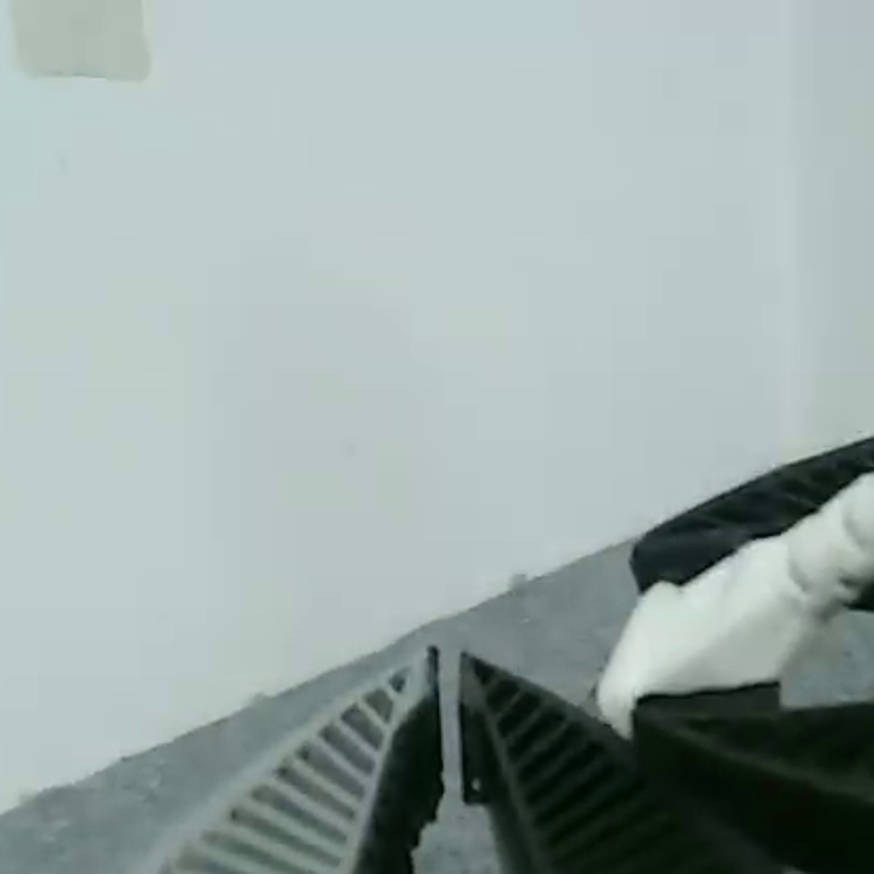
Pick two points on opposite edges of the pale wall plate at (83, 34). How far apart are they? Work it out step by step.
True size ≈ 5.8 cm
Opposite edges: (13, 41), (148, 41)
Size in the image = 148 - 13 = 135 px
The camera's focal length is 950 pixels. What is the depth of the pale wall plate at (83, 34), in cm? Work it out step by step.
Distance from the camera = focal length · true size / size in the image = 950 · 5.8 / 135 = 40.8 cm
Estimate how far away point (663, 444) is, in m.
0.736
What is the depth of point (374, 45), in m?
0.518
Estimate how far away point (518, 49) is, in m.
0.577
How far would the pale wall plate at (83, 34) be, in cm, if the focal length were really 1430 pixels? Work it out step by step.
Distance from the camera = focal length · true size / size in the image = 1430 · 5.8 / 135 = 61.4 cm
